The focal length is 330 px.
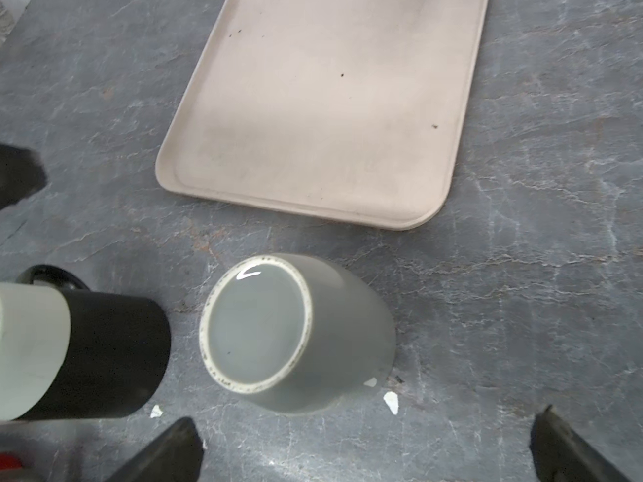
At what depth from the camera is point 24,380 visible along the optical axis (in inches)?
8.09

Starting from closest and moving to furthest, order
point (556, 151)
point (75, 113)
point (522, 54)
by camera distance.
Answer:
point (556, 151) < point (522, 54) < point (75, 113)

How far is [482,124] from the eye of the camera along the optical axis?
236mm

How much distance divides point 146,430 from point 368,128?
275 millimetres

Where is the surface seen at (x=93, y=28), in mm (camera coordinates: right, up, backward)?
(-297, 264, -493)

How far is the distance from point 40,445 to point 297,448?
226 mm

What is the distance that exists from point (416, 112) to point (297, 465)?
25.0cm

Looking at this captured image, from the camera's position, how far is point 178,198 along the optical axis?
331 millimetres

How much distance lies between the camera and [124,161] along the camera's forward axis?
37.7 centimetres

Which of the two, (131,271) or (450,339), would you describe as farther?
(131,271)

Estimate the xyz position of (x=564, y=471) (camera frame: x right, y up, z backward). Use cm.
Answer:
(6.1, -5.4, -7.5)

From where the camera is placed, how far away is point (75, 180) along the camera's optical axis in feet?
1.300

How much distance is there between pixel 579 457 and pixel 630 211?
0.182 meters

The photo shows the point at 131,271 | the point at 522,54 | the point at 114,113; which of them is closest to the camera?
the point at 522,54

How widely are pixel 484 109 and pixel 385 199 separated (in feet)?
0.323

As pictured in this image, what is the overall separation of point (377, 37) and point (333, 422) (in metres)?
0.295

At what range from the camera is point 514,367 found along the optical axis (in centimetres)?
18.3

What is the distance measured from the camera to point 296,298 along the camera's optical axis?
0.137m

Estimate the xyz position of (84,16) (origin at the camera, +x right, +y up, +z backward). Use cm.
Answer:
(-32.1, 28.9, -51.3)

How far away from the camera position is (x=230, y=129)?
0.329 meters

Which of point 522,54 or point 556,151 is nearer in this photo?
point 556,151

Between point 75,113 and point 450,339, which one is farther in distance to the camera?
point 75,113

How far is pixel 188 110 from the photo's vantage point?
1.155ft
